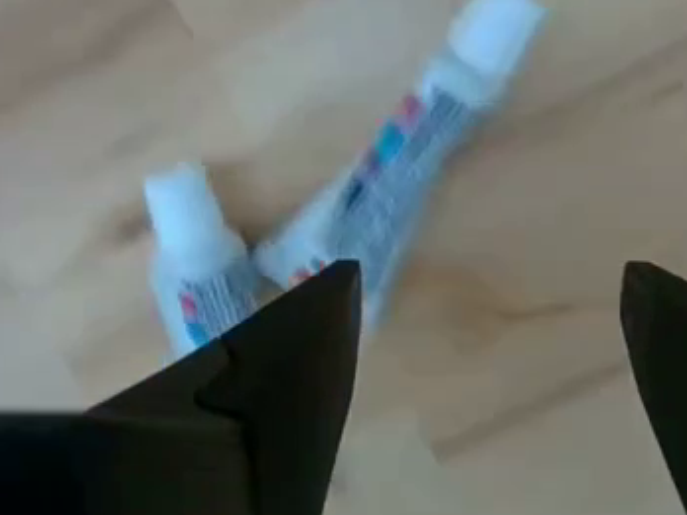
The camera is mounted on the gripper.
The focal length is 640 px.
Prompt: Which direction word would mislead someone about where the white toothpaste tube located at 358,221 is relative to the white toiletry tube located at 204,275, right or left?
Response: left

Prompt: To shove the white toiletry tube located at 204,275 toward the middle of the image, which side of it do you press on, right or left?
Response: left

